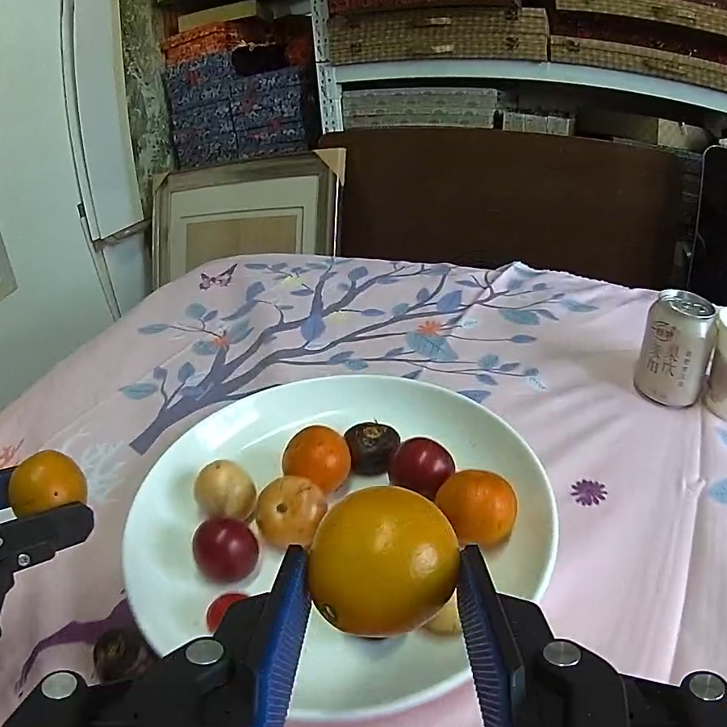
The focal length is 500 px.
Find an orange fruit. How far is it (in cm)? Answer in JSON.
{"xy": [478, 501], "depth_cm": 26.2}
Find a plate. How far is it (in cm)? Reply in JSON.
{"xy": [348, 679], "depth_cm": 22.3}
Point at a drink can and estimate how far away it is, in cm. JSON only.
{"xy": [675, 344], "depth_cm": 35.2}
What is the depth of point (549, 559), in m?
0.24
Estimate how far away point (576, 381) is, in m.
0.42
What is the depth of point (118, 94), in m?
1.08
